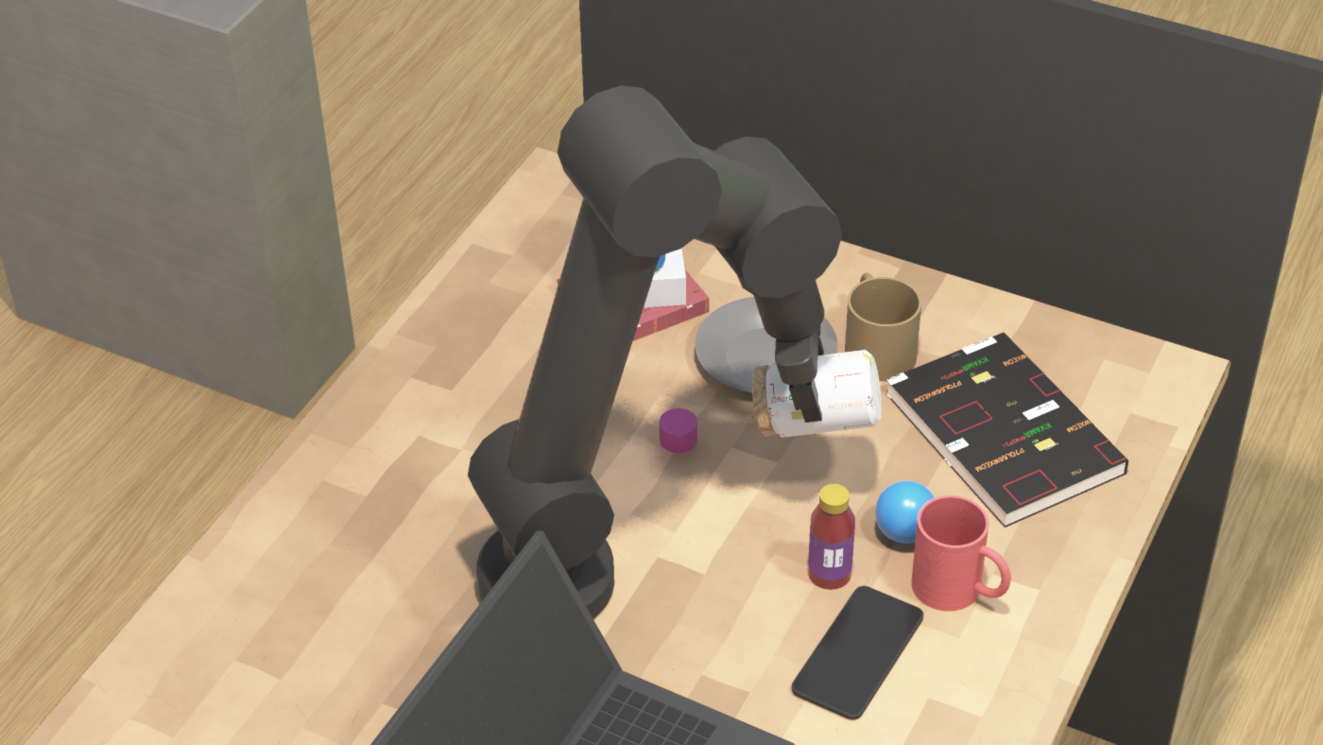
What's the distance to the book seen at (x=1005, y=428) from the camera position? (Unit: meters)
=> 2.53 m
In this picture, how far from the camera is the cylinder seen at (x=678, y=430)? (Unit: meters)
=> 2.53 m
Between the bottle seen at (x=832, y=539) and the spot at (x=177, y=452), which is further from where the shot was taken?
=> the spot at (x=177, y=452)
